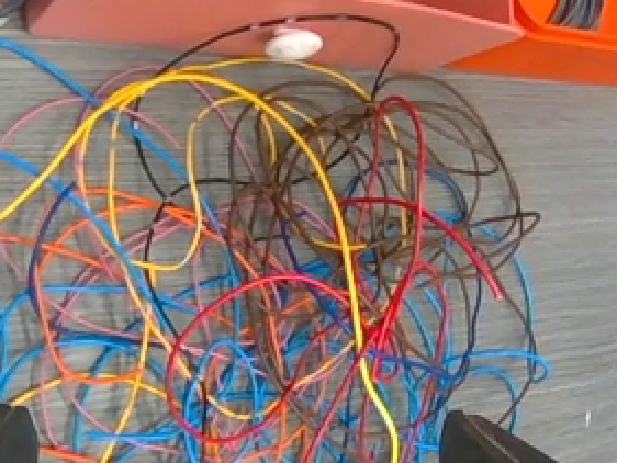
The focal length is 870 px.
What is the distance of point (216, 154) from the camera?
1.141ft

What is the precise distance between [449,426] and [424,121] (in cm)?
28.2

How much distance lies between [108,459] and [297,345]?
0.292ft

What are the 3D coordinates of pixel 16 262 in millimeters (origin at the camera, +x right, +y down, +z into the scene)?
(-103, 11, 298)

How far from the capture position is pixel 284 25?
32.1 centimetres

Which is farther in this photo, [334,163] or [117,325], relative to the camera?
[334,163]

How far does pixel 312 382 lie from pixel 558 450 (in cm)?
16.6

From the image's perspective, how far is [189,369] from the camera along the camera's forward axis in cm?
32.5

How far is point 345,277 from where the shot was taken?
36.7 centimetres

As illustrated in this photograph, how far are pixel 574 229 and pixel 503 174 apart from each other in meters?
0.057

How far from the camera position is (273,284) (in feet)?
1.130

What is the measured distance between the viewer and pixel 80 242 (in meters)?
0.311

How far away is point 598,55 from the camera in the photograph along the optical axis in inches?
16.55

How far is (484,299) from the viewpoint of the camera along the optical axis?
0.424m

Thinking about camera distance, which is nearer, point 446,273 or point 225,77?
point 225,77

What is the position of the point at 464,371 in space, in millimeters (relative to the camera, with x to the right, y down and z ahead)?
(73, 67, 408)

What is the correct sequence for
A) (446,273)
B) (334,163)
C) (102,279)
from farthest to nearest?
(446,273) → (334,163) → (102,279)

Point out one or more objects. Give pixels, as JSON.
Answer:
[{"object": "tangled cables", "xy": [253, 323]}]
